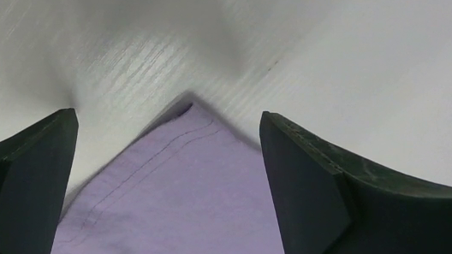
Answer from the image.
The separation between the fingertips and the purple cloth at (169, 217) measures 0.086 meters.
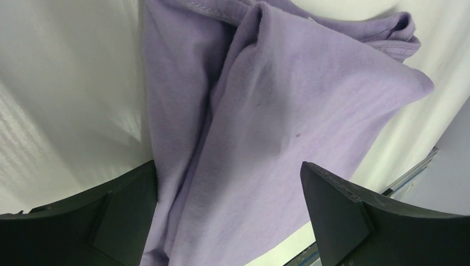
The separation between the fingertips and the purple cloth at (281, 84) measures 0.059 meters.
